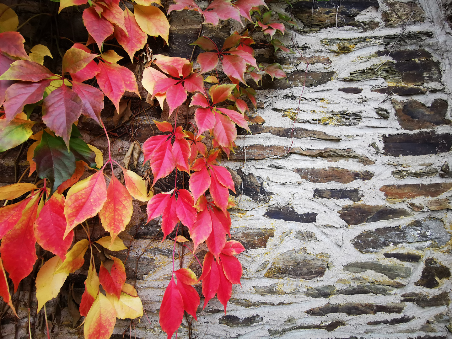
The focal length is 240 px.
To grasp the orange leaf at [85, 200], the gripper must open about 2.0 inches.
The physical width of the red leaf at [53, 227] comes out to 2.2 inches.
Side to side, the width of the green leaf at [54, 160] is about 2.1 inches.
